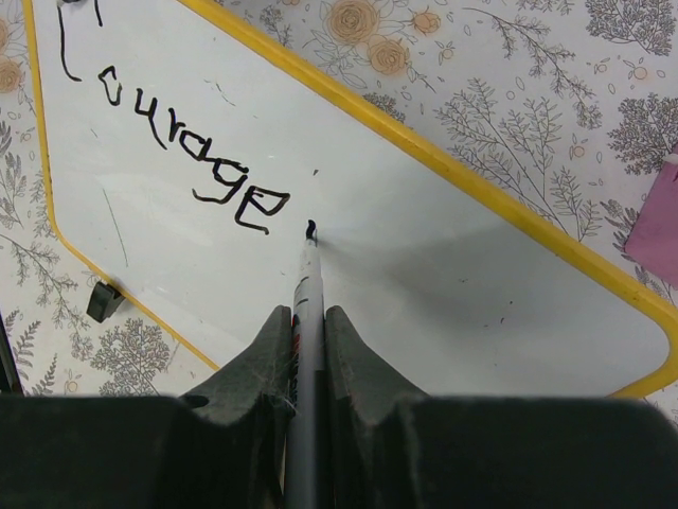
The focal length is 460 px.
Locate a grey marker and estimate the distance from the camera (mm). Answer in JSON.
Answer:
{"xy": [307, 308], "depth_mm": 140}

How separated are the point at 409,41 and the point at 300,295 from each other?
27.0cm

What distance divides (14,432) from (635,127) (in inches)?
15.52

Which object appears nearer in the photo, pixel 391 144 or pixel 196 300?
pixel 391 144

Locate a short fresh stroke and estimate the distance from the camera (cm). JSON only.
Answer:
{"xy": [253, 226], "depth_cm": 20.7}

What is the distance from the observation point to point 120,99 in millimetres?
205

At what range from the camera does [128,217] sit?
0.829 ft

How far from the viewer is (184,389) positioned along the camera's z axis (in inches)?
12.65

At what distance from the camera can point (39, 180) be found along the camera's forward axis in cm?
34.6

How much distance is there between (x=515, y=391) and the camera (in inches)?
7.18

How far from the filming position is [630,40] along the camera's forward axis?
34.2 centimetres

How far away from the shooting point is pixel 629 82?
1.109ft

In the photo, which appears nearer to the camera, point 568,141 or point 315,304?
point 315,304

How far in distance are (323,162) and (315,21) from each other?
9.22 inches

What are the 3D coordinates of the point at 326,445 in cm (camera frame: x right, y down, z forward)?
(-0.3, 3.8, 9.1)

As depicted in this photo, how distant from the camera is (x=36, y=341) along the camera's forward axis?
330mm

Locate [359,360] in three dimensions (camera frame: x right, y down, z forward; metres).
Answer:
(0.004, 0.022, 0.098)

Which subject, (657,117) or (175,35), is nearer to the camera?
(175,35)

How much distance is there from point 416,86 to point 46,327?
33.2 cm
